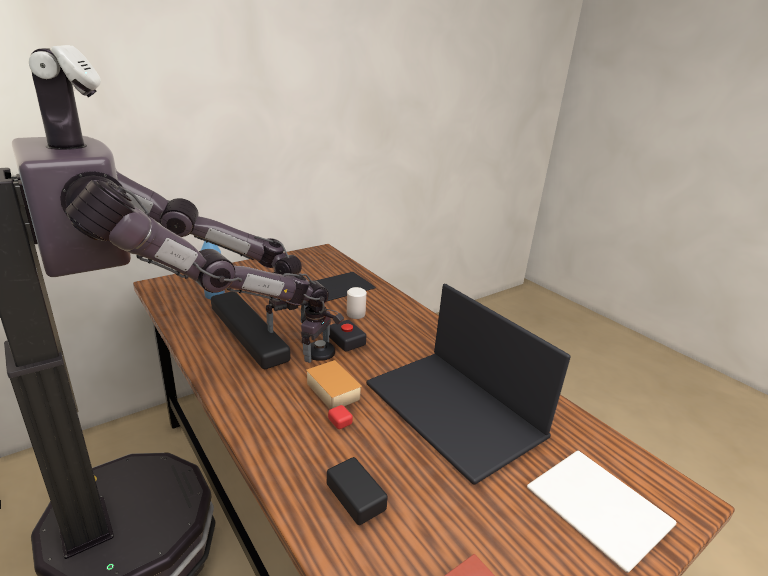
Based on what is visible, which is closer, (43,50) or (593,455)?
(43,50)

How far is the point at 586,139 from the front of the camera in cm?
336.1

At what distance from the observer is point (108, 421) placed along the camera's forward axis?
7.566ft

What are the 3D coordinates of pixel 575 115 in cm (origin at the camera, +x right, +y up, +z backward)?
(132.1, 119.0, -338.7)

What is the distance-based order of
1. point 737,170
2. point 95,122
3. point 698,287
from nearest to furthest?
point 95,122
point 737,170
point 698,287

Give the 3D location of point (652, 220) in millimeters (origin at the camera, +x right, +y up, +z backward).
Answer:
(1709, 430, -3124)

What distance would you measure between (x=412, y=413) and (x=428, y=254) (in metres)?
1.892

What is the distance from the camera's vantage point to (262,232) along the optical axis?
2.391m

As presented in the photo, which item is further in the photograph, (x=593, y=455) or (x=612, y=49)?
(x=612, y=49)

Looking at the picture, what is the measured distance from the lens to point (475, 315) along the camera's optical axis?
142.9 cm

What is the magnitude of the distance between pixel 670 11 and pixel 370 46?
5.904ft

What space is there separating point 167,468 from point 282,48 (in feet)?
5.710

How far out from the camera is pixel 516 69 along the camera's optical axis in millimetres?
2968

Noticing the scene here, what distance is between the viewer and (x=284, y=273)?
152.2cm

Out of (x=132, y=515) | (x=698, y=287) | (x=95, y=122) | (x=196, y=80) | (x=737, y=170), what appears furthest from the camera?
(x=698, y=287)

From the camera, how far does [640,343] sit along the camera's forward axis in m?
3.242

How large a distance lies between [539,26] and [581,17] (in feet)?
1.598

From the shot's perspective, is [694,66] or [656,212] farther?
[656,212]

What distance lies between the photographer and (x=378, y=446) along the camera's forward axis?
1268 millimetres

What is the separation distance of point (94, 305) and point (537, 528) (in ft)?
6.212

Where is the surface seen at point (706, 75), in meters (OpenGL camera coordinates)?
(1.784, 1.176, -2.715)

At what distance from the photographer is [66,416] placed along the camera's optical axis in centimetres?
128.3

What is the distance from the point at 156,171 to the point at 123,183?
69.7cm
